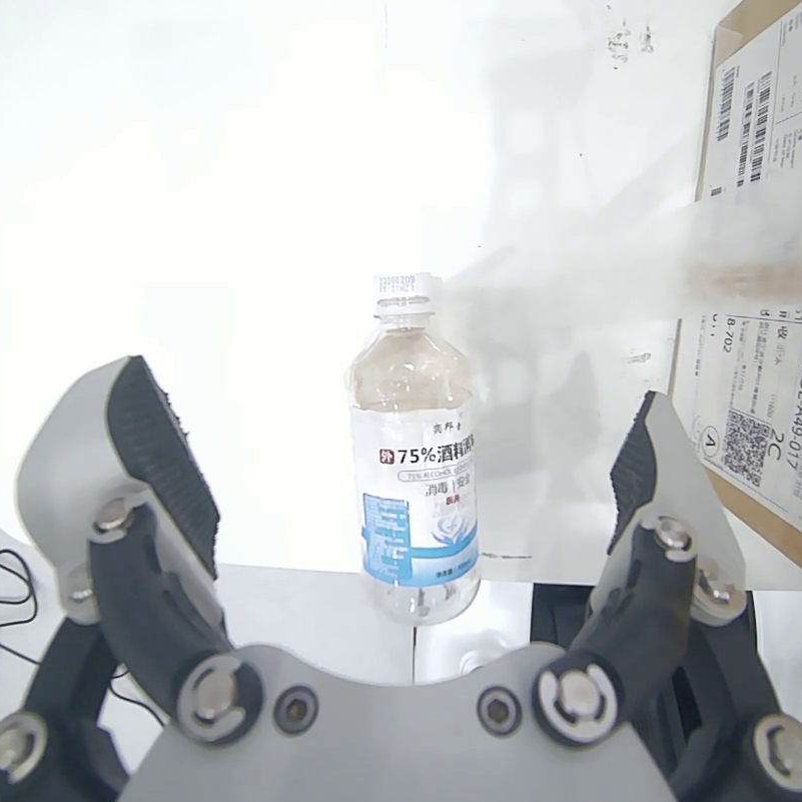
What is the true length of the bottle, not its size in pixels? Report lengths in centimeters.
Answer:
17 cm.
Judging by the image, how wide do you think the bottle is? Report lengths in centimeters.
Answer:
6 cm.
Is the white label at (414, 462)'s width under 7.2 cm?
Answer:
Yes.
